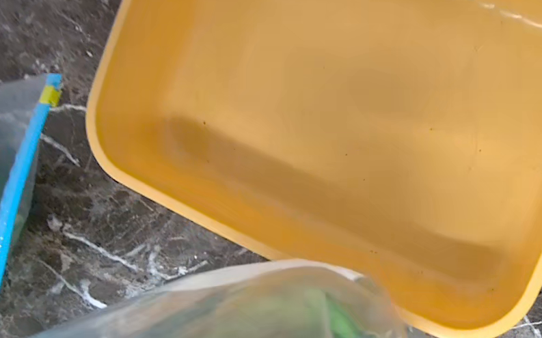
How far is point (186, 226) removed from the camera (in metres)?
0.444

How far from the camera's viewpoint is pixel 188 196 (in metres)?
0.384

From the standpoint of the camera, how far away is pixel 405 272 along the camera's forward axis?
0.345 meters

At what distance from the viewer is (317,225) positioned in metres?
0.384

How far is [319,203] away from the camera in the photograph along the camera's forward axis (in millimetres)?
386

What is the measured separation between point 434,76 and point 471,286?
15.9 centimetres

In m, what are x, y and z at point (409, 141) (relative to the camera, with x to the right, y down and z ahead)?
(0.112, -0.021, 0.357)

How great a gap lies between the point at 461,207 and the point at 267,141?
0.568 ft

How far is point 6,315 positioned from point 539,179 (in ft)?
1.642

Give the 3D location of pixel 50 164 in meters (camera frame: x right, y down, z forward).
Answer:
(-0.193, -0.002, 0.514)

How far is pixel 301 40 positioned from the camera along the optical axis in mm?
406

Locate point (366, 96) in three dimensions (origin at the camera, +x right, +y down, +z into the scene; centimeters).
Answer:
(8.0, -5.6, 37.6)

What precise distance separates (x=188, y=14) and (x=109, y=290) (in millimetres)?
241

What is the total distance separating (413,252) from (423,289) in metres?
0.029

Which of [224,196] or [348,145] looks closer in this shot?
[348,145]

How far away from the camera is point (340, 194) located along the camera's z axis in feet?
1.243

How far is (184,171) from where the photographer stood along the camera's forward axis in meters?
0.430

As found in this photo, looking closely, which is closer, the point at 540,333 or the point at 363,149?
the point at 540,333

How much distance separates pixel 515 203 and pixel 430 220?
0.068 m

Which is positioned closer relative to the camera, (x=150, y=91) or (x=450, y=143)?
(x=450, y=143)

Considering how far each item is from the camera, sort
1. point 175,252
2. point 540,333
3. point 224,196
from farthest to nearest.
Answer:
1. point 175,252
2. point 224,196
3. point 540,333

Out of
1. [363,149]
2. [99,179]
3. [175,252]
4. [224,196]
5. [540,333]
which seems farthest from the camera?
[99,179]

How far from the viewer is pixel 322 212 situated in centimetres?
38.4
